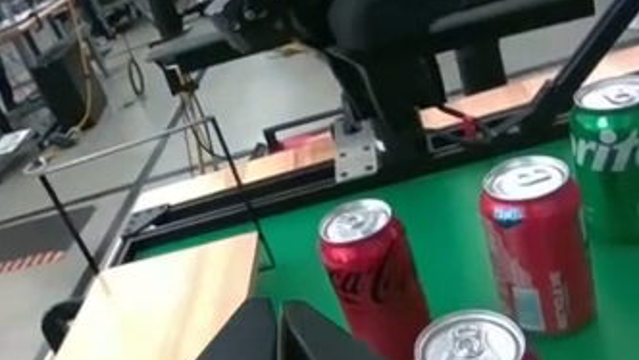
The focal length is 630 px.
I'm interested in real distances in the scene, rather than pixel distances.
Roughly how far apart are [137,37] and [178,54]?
478.2 centimetres

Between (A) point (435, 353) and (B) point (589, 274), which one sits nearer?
(A) point (435, 353)

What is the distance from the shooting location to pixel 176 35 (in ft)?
3.883

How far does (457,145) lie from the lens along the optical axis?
748mm

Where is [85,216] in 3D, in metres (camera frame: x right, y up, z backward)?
(-1.215, -0.188, -3.095)

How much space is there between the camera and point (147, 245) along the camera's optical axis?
31.18 inches

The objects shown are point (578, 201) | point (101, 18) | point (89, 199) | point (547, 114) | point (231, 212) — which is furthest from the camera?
point (101, 18)

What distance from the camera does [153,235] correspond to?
0.794 m

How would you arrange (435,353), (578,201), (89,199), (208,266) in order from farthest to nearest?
(89,199) → (208,266) → (578,201) → (435,353)

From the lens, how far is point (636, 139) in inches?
19.85

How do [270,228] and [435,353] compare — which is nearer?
[435,353]

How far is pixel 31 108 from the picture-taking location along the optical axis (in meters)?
4.663

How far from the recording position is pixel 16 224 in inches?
129.65

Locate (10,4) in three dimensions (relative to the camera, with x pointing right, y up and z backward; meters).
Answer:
(-2.426, 1.388, -4.653)

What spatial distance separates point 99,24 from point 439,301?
17.611ft

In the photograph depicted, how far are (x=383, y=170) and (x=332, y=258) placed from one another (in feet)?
0.998

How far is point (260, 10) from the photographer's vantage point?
38.9cm

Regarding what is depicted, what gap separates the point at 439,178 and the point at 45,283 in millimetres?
2362

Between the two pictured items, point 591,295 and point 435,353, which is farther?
point 591,295

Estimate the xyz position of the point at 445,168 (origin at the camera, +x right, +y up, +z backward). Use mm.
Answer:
(139, 12, -743)

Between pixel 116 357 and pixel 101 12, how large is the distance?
5.241 meters

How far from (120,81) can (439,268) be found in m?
4.834

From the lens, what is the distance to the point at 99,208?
3139 millimetres
